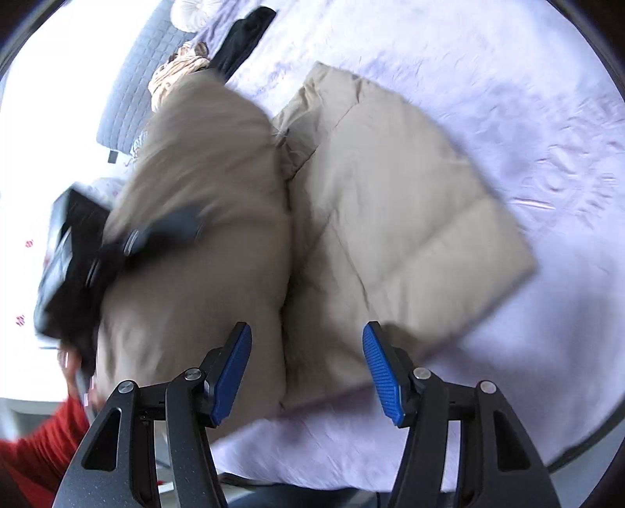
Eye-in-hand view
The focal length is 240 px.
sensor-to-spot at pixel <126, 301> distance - 11cm
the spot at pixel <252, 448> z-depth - 26cm
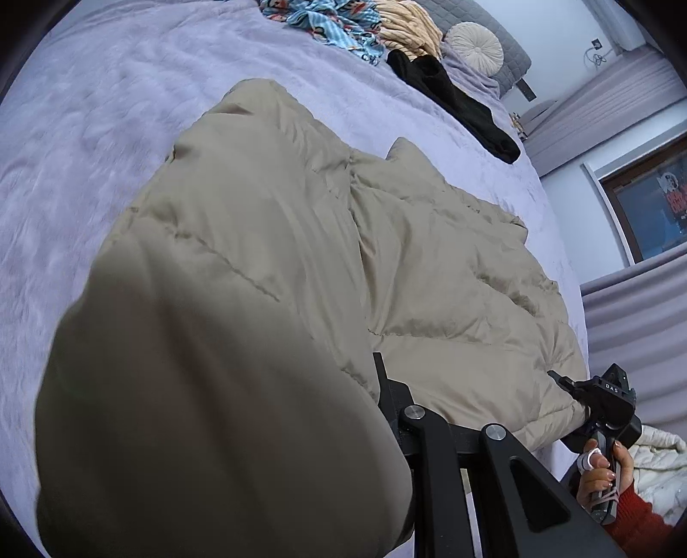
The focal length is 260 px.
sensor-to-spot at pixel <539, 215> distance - 67cm
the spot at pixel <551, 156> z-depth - 121cm
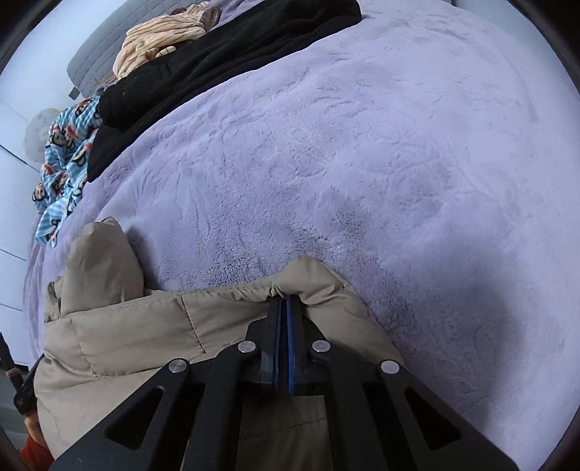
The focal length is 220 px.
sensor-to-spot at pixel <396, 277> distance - 9cm
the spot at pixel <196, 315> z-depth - 11cm
